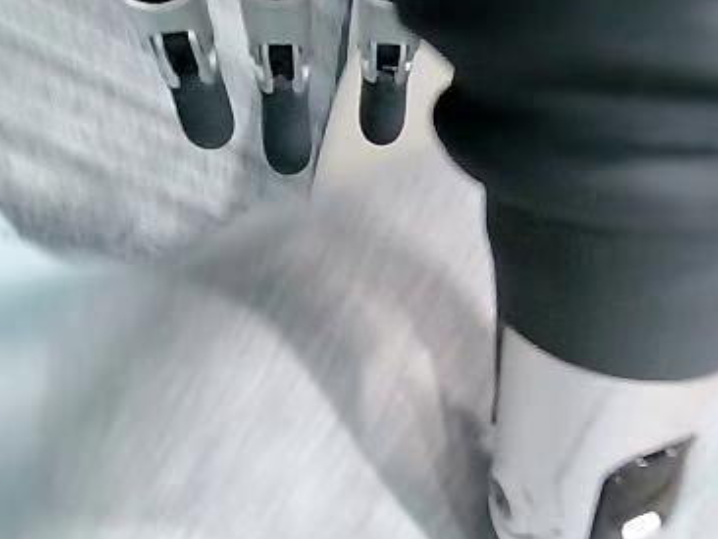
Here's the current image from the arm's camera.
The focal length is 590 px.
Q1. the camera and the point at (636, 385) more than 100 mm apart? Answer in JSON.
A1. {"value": false}

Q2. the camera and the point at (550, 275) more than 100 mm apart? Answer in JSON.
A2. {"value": false}

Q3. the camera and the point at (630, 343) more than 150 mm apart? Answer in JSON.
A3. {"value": false}

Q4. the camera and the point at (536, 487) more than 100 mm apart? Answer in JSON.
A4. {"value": false}

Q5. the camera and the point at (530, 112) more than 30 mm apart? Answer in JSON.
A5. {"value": true}

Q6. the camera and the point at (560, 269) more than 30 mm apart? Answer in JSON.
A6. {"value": true}

